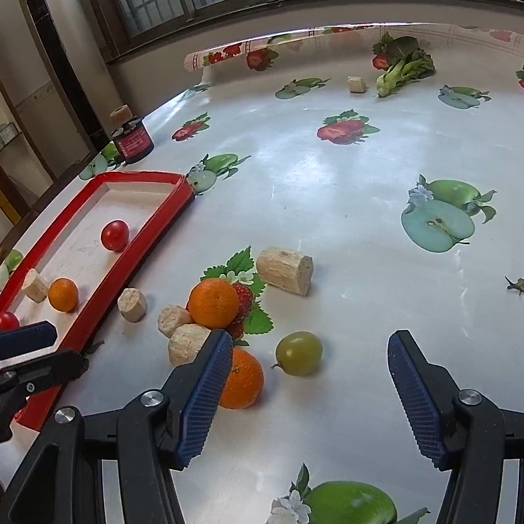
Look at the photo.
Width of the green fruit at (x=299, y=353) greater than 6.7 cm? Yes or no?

no

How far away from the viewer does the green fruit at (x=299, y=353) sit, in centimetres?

17 cm

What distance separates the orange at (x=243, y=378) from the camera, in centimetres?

16 cm

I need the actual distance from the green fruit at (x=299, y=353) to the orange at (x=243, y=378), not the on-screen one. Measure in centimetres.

3 cm

